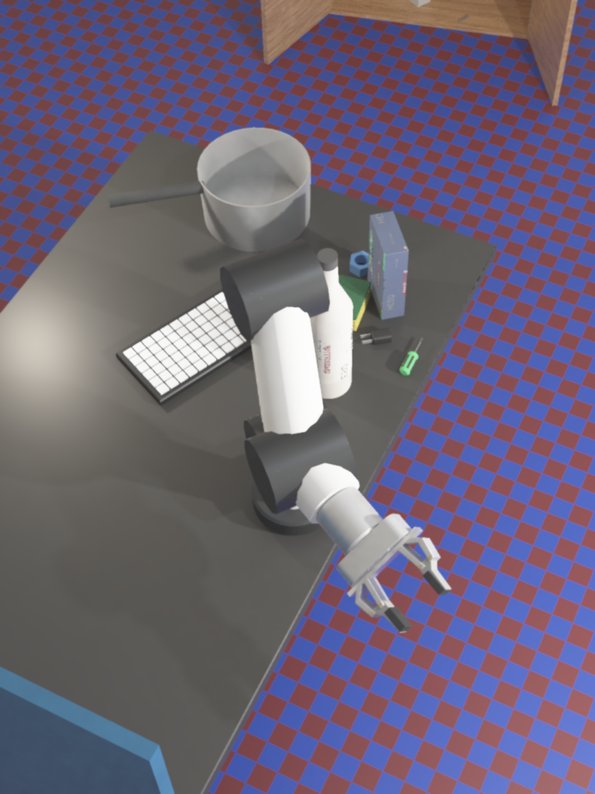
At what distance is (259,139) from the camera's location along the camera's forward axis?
2235mm

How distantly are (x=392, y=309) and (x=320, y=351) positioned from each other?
0.754ft

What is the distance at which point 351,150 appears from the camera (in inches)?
126.40

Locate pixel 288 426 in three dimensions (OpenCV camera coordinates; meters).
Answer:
(-0.011, 0.036, 1.483)

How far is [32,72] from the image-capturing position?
3.423 meters

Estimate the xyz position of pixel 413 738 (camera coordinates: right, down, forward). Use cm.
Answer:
(21.5, 63.4, 228.0)

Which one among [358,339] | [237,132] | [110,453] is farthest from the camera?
[237,132]

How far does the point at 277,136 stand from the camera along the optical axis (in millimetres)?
2218

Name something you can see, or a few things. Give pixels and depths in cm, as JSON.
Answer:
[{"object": "pot", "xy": [245, 181], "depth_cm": 229.5}, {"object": "screwdriver", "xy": [410, 361], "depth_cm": 201.8}]

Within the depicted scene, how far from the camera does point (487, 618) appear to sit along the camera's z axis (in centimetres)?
241.9

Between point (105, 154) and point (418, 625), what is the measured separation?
1542mm

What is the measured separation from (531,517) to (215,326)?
86.9cm

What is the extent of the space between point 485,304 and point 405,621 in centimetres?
156.8

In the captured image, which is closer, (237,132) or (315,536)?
(315,536)

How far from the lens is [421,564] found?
1419 millimetres

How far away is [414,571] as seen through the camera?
2.483 metres

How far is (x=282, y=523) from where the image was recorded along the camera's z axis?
1828 mm

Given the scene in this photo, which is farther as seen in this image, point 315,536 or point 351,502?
point 315,536
